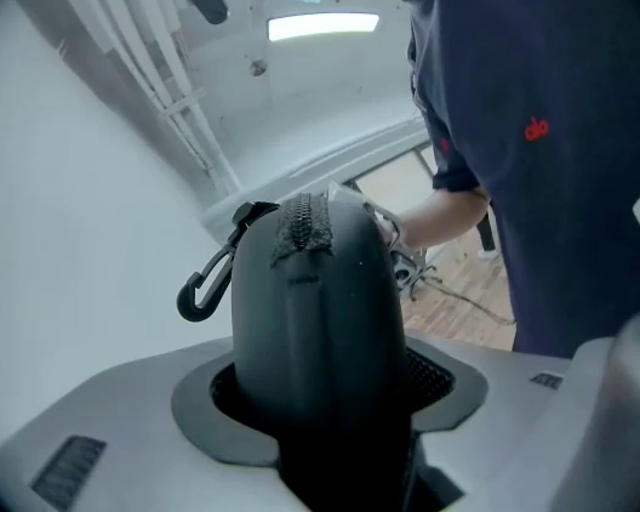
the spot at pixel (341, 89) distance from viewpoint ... 260 cm
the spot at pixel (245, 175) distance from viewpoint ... 219 cm
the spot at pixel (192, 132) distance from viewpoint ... 143 cm
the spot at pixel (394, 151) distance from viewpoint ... 278 cm
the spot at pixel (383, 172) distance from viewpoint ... 306 cm
